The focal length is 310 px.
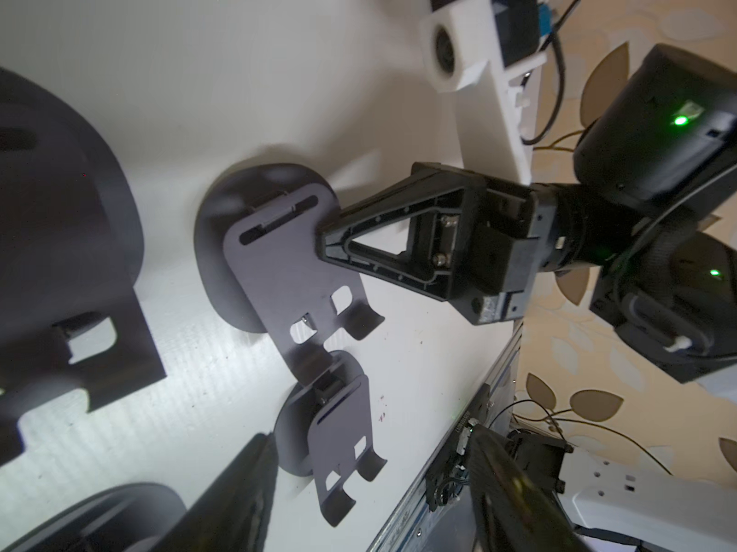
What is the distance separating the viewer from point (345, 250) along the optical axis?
6.23 inches

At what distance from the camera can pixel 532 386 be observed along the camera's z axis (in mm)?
721

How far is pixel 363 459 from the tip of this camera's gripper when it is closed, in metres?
0.170

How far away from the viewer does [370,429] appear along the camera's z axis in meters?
0.245

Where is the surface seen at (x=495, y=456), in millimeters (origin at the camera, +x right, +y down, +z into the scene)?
(33, 44, 81)

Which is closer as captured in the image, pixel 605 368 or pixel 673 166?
pixel 673 166

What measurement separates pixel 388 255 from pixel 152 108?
4.69 inches

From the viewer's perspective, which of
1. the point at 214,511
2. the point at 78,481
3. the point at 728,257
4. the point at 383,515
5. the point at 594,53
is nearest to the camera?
the point at 214,511

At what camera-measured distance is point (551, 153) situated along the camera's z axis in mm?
551

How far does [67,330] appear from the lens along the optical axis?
10.4cm

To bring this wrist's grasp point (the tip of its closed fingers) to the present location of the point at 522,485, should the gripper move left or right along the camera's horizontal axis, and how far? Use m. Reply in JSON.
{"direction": "right", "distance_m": 0.034}

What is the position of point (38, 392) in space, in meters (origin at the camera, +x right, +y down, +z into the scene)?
(-0.102, 0.034, 0.097)

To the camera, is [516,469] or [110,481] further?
[110,481]

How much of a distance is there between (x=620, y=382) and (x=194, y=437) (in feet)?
2.424

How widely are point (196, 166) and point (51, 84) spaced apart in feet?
0.147

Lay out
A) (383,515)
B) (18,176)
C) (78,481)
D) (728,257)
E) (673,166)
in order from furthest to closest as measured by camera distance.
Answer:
(383,515), (728,257), (673,166), (78,481), (18,176)

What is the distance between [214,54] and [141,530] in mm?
196

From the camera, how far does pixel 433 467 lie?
1.316ft

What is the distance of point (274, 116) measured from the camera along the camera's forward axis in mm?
154

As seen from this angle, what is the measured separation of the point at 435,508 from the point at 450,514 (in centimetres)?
11.4

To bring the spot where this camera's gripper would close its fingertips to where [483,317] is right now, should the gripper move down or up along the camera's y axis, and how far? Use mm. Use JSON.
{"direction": "up", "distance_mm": 29}

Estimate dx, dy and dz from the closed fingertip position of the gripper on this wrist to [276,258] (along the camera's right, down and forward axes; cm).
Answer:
(-4.5, -5.8, 5.2)

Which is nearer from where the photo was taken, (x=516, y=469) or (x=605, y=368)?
(x=516, y=469)

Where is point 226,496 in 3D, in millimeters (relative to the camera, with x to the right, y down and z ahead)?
(-31, 46, 69)

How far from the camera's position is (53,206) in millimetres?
92

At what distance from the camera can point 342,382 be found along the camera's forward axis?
215 mm

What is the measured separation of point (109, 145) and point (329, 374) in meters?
0.165
